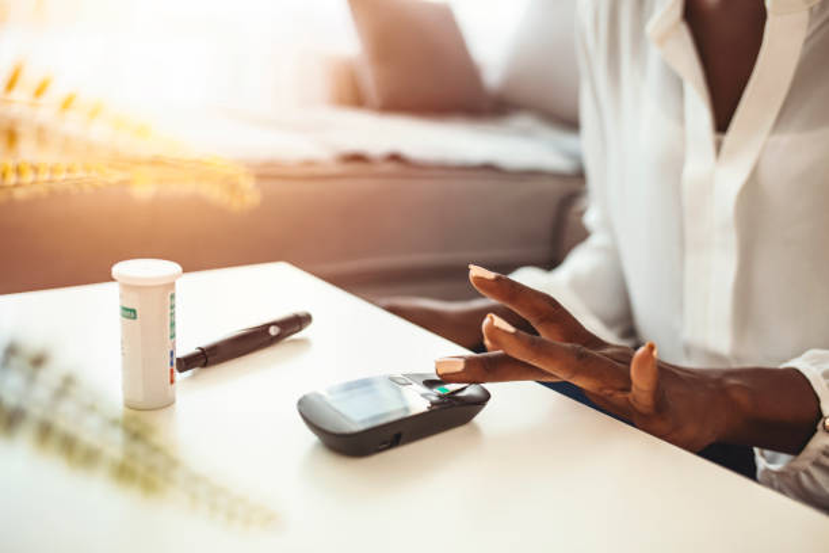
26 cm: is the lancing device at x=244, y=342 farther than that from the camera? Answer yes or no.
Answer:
yes
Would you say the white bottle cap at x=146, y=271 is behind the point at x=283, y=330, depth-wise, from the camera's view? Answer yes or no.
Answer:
no
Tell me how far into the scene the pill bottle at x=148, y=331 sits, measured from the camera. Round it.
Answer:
roughly 54 cm
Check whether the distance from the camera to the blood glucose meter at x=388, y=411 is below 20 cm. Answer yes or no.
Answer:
no
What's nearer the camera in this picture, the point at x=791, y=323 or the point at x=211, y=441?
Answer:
the point at x=211, y=441
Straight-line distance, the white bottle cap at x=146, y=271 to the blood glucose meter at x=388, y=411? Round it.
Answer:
roughly 13 cm
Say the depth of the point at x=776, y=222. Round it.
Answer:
roughly 82 cm
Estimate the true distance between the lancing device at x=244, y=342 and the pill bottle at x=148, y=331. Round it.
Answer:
roughly 9 cm
